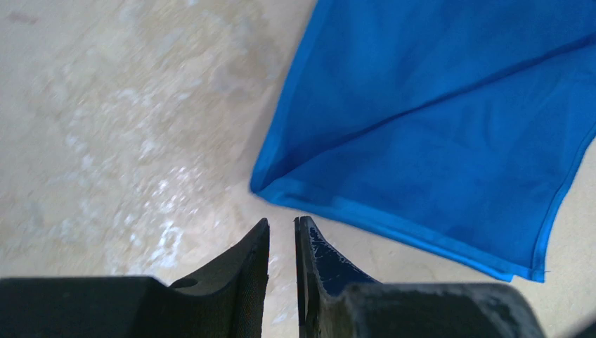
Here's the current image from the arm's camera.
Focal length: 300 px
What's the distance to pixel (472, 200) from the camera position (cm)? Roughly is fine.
Its depth is about 24 cm.

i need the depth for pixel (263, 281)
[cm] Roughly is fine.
I'd say 11 cm.

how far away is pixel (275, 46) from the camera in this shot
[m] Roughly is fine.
It's about 0.19 m away.

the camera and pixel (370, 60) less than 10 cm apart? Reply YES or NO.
NO

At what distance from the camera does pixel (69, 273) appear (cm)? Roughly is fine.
Roughly 20 cm from the viewpoint.

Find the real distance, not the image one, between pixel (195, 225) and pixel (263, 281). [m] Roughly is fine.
approx 0.11 m

